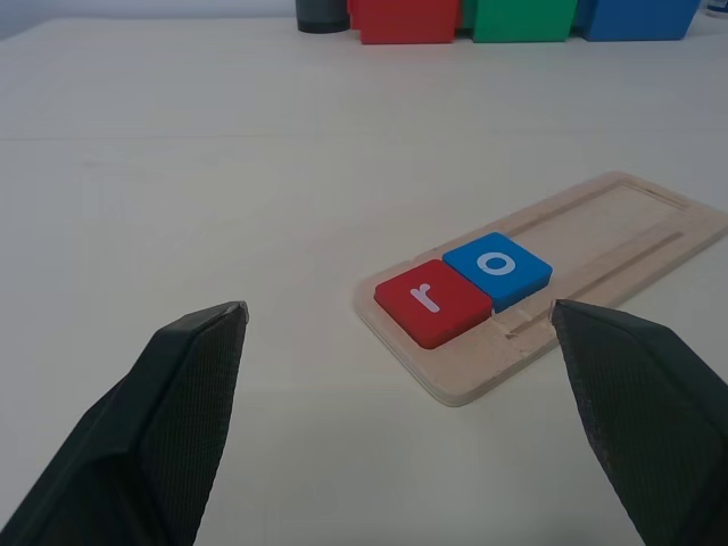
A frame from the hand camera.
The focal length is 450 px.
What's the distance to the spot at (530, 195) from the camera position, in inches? Estimated at 10.1 inches.
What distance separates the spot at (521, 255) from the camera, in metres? About 0.188 metres from the camera.
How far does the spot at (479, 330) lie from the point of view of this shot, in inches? Around 6.6 inches.
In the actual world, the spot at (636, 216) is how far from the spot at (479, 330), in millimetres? I'd say 128 millimetres.
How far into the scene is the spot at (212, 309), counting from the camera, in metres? The depth is 0.093 metres.
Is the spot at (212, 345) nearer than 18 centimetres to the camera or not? Yep.
